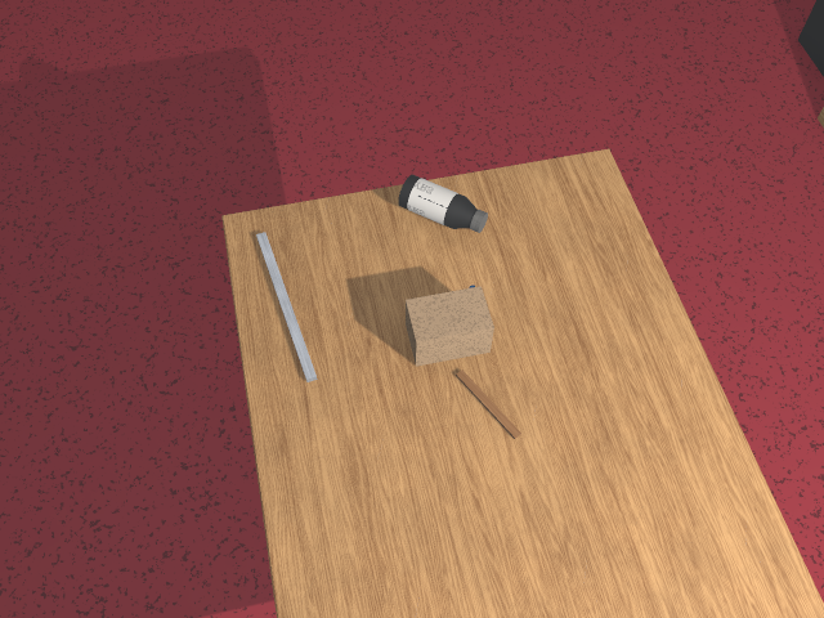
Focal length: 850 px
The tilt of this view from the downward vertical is 32 deg.
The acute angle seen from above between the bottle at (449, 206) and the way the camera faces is 61 deg.
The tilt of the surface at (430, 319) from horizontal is 0 deg.
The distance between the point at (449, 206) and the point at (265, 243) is 26.0 cm.
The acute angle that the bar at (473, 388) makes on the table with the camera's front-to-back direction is 38 deg.
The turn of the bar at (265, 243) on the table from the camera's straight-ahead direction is 21 deg.
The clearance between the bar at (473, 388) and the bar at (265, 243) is 17.5 cm.
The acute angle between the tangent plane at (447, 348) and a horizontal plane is 90 deg.
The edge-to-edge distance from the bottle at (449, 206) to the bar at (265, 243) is 18.8 cm.
